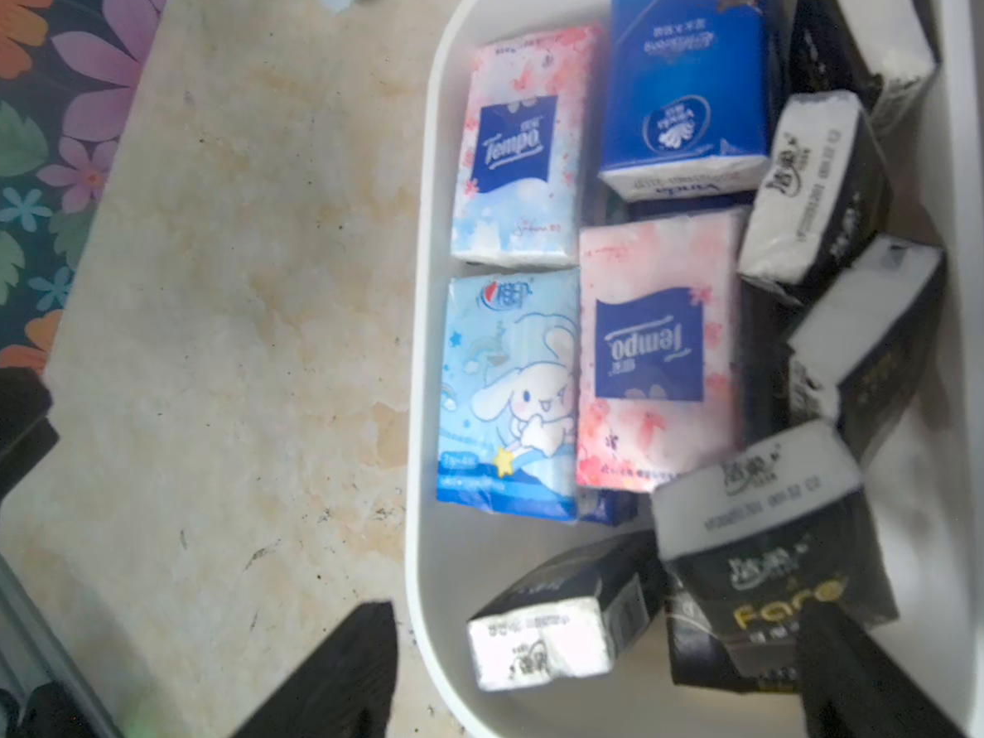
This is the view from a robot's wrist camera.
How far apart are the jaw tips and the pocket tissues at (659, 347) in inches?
3.0 inches

